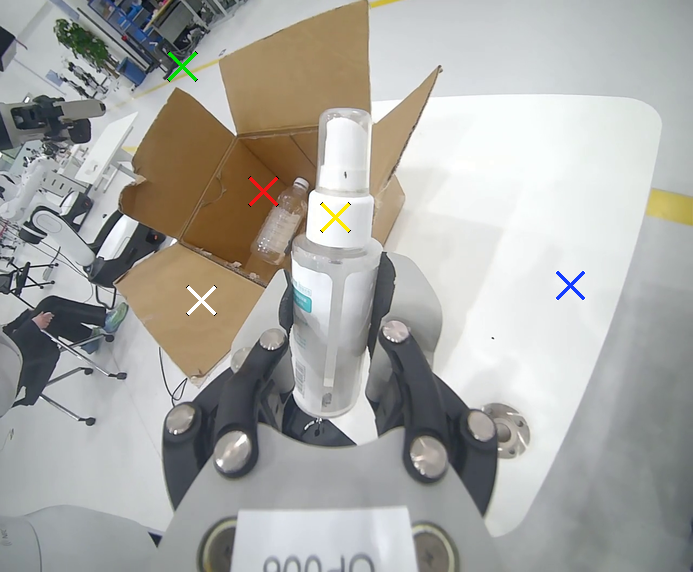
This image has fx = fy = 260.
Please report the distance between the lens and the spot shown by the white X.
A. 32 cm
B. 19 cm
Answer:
A. 32 cm
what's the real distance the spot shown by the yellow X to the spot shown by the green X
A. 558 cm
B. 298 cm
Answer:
A. 558 cm
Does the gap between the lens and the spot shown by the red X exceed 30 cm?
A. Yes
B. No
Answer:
A. Yes
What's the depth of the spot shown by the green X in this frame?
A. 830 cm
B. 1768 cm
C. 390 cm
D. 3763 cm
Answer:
C. 390 cm
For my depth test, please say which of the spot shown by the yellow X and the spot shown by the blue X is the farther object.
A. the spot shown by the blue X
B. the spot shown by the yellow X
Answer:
A. the spot shown by the blue X
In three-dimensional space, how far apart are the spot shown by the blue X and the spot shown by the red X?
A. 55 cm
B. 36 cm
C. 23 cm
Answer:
A. 55 cm
